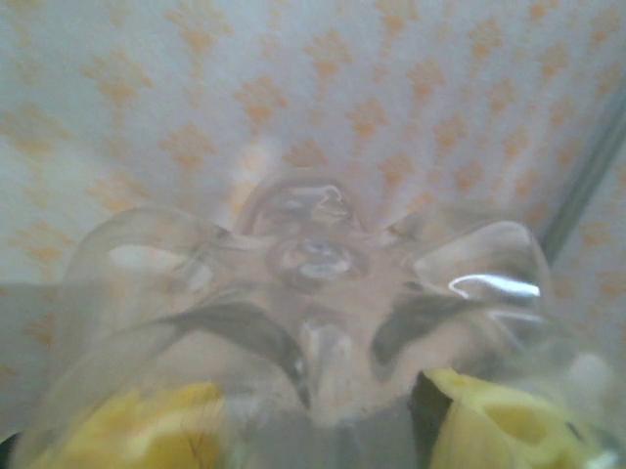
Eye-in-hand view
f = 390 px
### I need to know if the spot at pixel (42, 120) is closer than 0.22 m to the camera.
No

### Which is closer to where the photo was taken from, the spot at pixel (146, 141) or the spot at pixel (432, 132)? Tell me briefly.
The spot at pixel (146, 141), I think.

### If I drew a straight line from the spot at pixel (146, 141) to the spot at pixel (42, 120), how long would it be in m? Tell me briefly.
approx 0.092 m

